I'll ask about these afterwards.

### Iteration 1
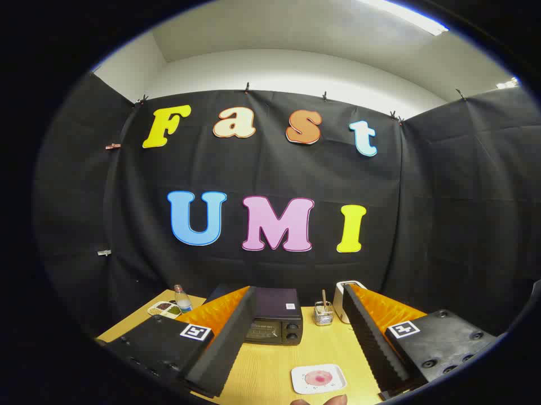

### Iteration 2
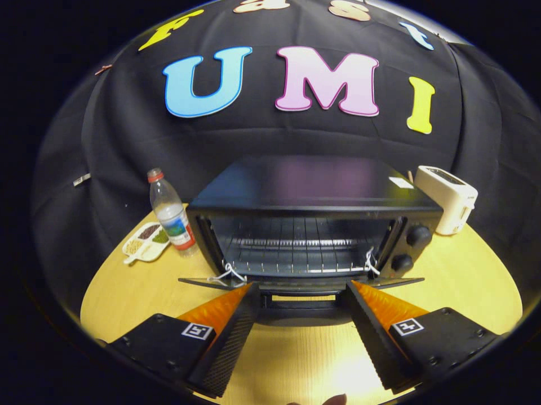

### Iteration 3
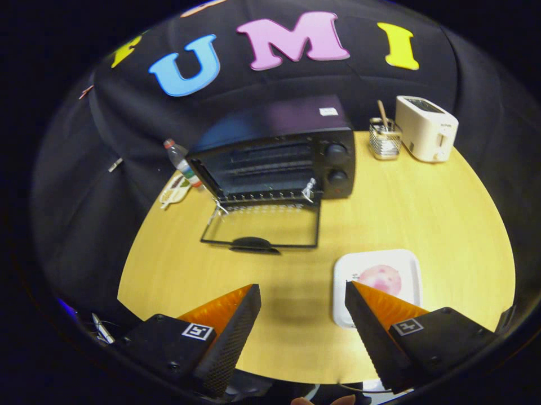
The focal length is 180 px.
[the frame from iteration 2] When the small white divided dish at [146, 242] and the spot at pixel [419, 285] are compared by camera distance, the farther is the small white divided dish at [146, 242].
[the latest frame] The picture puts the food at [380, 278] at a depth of 241 millimetres.

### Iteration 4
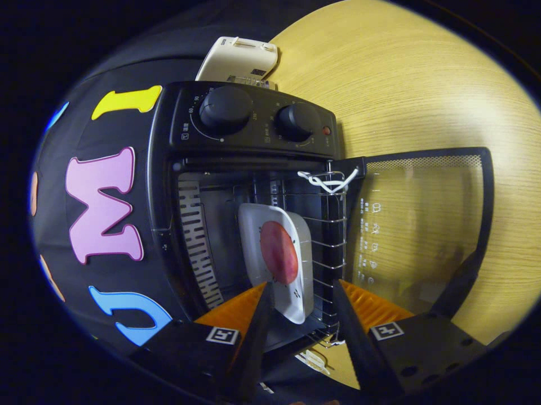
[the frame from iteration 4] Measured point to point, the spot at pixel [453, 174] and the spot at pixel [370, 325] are 147 millimetres apart.
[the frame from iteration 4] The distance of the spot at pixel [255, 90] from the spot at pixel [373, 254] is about 219 millimetres.

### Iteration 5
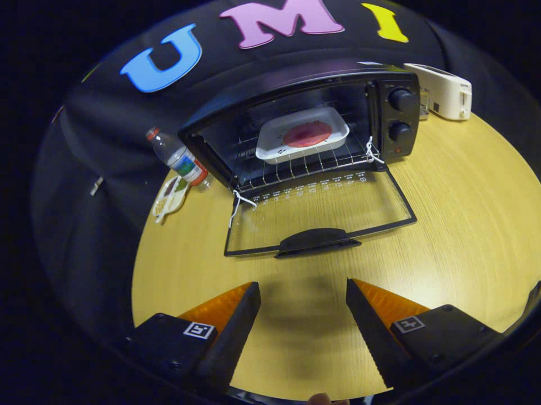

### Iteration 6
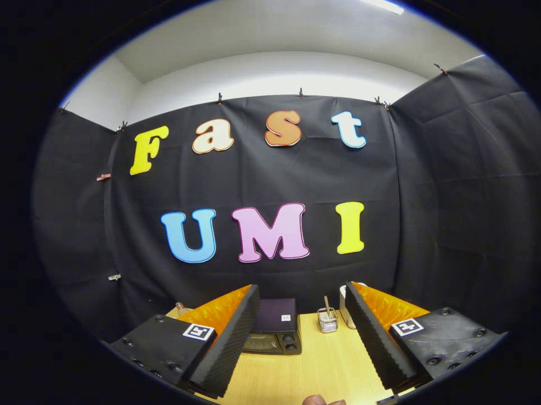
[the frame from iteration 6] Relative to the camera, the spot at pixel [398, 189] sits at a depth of 918 millimetres.
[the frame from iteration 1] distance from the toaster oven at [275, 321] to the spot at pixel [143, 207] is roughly 964 millimetres
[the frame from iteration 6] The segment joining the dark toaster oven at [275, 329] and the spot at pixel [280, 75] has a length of 1690 millimetres.
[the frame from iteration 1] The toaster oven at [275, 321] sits 434 millimetres from the camera.
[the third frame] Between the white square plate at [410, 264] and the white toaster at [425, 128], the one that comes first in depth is the white square plate.
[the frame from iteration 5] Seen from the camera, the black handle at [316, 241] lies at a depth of 217 millimetres.
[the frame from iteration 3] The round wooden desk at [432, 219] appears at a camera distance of 265 millimetres.
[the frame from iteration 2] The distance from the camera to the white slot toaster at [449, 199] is 304 millimetres.
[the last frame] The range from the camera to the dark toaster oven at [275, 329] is 425 millimetres.
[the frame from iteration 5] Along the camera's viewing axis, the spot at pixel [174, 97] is 499 millimetres out.
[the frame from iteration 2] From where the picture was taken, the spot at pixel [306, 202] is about 187 millimetres away.
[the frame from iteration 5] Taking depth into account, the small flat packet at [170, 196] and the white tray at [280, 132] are 378 millimetres apart.
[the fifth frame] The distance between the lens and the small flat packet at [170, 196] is 488 millimetres.
